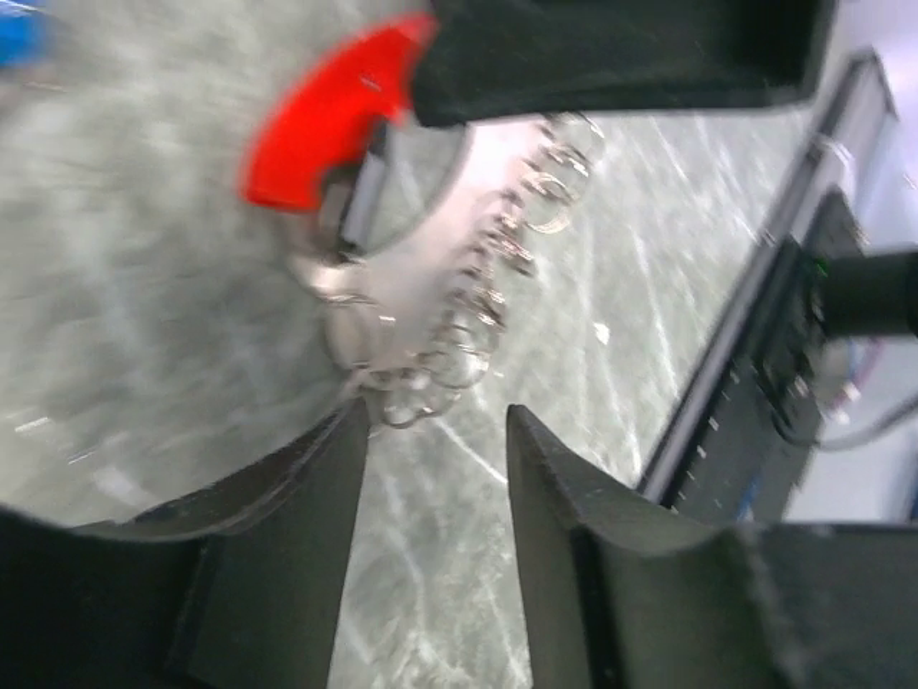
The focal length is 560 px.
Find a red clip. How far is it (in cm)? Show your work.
Position in the image: (317, 132)
Edge pixels: (306, 78), (369, 136)
Size in pixels = √((369 − 306)² + (136 − 78)²) = 86 px
Real size ≈ 2.6 cm
Depth = focal length × real size ÷ size in pixels = 560 × 2.6 ÷ 86 = 16.9 cm
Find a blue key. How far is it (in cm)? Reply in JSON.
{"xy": [23, 46], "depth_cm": 13.2}
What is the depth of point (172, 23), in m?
0.156
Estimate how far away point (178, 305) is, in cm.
15.6
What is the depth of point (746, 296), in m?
0.364
